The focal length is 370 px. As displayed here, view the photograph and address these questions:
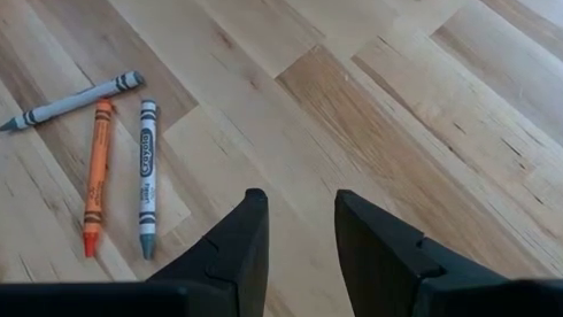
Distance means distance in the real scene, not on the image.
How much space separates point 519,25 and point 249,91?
0.568 feet

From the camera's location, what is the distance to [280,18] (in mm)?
239

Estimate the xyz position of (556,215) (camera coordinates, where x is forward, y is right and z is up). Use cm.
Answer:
(20.0, 14.5, -3.0)

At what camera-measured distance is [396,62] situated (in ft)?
0.745

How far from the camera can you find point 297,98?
22.4 centimetres

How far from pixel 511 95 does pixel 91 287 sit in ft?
0.800

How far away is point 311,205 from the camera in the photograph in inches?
8.15

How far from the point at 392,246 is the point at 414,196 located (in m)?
0.144

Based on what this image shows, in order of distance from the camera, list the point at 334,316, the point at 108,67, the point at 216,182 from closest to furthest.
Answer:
1. the point at 334,316
2. the point at 216,182
3. the point at 108,67

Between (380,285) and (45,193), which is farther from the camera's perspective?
(45,193)

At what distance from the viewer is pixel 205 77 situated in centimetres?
23.0

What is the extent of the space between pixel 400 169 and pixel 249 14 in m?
0.138

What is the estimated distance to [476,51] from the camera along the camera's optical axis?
0.743 ft

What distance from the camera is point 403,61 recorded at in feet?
0.745

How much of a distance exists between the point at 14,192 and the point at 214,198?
122mm

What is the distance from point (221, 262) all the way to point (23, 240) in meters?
0.202

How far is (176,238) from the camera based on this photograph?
20.5 centimetres

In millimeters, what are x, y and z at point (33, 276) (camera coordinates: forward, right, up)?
(203, -138, -65)

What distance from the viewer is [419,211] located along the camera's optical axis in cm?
20.3

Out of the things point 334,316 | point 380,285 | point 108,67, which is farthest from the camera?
point 108,67

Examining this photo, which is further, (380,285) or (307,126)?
(307,126)

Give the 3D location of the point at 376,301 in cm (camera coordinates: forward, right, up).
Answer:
(7.7, 1.9, -2.9)
